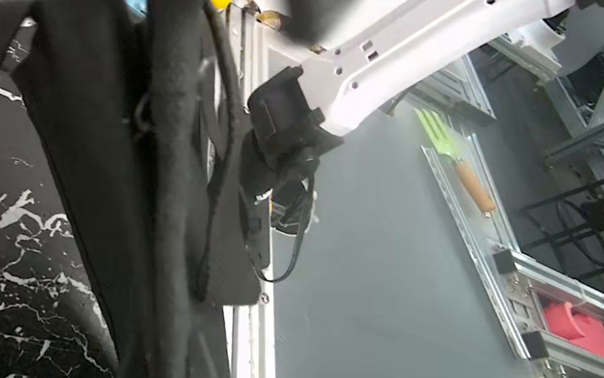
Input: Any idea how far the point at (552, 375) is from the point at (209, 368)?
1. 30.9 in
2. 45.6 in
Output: 1
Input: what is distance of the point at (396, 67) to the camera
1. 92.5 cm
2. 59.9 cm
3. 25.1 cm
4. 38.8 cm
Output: 4
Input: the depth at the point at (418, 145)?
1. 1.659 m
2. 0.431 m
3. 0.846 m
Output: 3
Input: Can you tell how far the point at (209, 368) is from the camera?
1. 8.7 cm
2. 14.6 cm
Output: 1
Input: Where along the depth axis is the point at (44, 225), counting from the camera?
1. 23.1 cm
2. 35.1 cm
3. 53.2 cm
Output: 2
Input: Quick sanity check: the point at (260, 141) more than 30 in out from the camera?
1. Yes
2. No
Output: 2
